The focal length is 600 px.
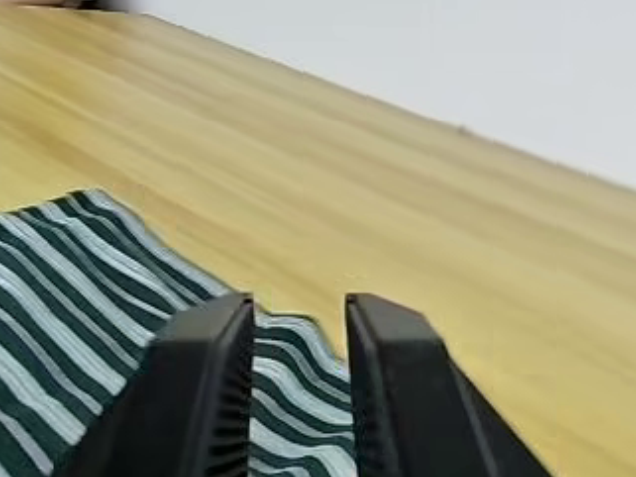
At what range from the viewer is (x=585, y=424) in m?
0.305

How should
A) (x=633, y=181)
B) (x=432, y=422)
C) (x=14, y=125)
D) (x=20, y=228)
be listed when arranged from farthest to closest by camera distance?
(x=633, y=181)
(x=14, y=125)
(x=20, y=228)
(x=432, y=422)

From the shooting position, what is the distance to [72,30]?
832 mm

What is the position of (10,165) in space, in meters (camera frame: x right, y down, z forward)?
(-0.226, -0.054, 0.439)

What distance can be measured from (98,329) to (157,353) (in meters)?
0.238

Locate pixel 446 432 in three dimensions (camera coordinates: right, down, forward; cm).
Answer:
(1.4, 2.1, 6.4)

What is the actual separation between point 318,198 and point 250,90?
0.989 feet

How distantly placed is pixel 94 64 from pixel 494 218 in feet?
1.620

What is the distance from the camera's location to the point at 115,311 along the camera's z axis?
0.310 meters

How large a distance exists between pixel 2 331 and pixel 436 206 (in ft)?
1.172

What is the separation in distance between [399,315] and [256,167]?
18.03 inches

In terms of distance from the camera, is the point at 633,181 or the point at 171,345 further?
the point at 633,181

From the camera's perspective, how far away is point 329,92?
0.810 metres

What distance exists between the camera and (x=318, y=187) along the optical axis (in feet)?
1.694

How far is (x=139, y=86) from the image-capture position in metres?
0.675

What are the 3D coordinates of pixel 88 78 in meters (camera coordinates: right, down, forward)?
(-0.253, -0.176, 0.660)

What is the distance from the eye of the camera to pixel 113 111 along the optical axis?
58.7cm

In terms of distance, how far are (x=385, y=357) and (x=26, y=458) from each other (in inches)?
7.78

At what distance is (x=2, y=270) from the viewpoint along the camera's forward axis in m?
0.320

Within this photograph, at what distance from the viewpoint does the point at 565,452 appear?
284mm

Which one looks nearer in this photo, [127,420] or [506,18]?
[127,420]

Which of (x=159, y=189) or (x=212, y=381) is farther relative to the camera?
(x=159, y=189)

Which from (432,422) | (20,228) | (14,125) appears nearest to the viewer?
(432,422)
